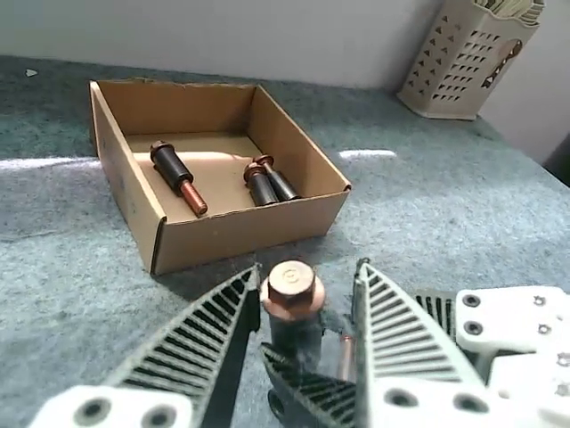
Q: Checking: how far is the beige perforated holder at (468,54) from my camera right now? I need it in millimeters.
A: 565 millimeters
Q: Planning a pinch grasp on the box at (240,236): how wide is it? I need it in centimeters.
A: 16.0 centimeters
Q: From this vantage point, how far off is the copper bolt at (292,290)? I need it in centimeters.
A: 12.0 centimeters
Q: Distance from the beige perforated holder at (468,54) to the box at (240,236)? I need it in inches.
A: 18.7 inches
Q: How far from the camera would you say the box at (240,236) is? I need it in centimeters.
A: 27.1 centimeters
